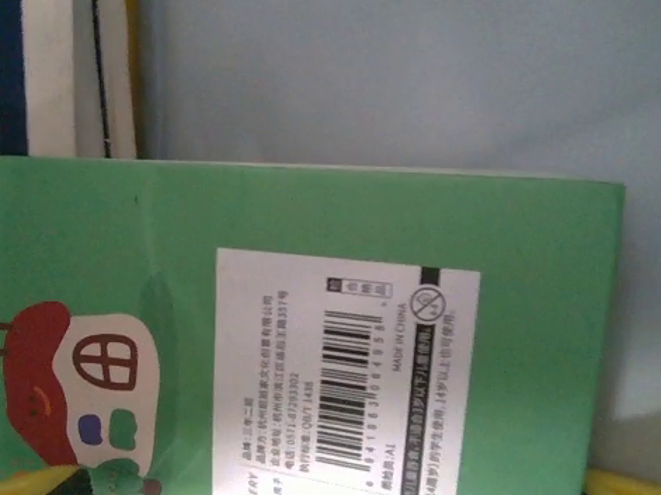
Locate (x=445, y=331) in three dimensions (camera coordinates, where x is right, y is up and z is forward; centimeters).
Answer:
(1.6, -1.2, 7.8)

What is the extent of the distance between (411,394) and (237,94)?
88 mm

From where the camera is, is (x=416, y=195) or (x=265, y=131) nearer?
(x=416, y=195)

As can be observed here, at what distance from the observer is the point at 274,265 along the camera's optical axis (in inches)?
3.30

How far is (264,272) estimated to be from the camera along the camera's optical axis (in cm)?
8.4

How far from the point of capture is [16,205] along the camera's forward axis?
99 mm

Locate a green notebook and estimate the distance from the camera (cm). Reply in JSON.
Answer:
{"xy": [143, 307], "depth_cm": 9.2}

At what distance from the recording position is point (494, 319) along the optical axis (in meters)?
0.076

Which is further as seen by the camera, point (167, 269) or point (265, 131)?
point (265, 131)

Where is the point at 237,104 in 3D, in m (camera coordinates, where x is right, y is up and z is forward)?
(-0.023, 0.035, 0.136)

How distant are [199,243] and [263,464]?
0.037 metres

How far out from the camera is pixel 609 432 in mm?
93

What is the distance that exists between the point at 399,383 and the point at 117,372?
50 millimetres

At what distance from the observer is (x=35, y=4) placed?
0.112 metres

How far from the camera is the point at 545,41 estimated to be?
0.321ft

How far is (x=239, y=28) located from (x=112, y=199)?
2.52 inches

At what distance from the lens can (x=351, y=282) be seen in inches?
3.17
